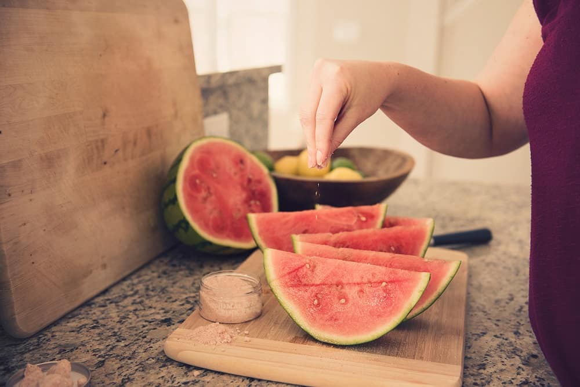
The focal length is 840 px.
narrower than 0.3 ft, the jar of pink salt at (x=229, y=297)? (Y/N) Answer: Y.
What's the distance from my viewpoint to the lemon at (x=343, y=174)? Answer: 5.0 ft.
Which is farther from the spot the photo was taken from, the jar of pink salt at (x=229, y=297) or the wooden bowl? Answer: The wooden bowl.
